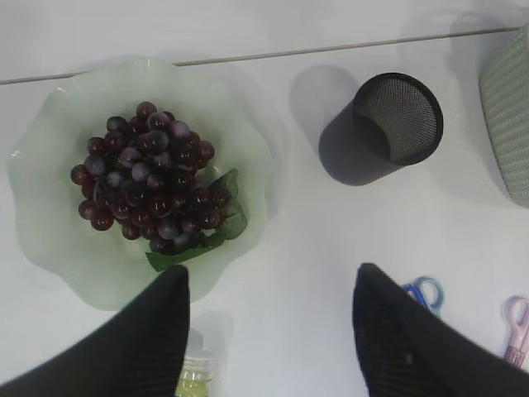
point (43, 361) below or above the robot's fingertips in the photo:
Below
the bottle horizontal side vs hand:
Left
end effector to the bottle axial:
15.7 centimetres
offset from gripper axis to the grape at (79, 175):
16.5 centimetres left; 4.8 centimetres down
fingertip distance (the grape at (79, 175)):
29.1 centimetres
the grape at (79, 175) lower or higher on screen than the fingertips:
Higher
